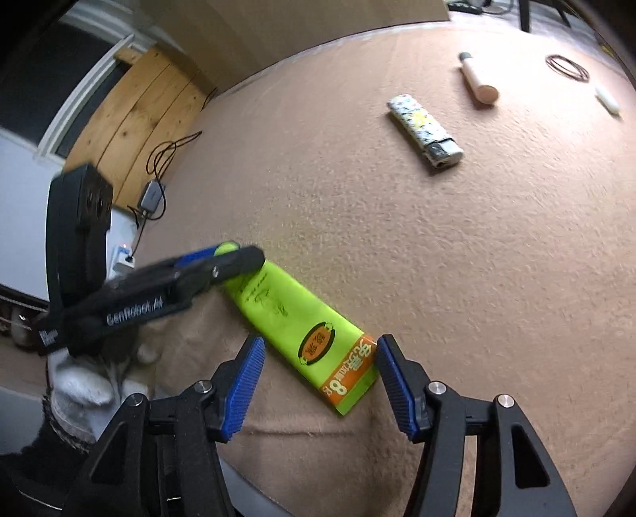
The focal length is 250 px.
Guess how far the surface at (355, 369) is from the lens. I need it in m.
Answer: 0.123 metres.
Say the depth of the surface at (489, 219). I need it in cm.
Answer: 11.1 centimetres.
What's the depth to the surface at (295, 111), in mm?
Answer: 239 millimetres.
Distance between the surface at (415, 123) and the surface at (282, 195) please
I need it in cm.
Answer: 12.5 centimetres.
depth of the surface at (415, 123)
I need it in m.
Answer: 0.139 metres.
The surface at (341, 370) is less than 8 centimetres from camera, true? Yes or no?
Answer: No.
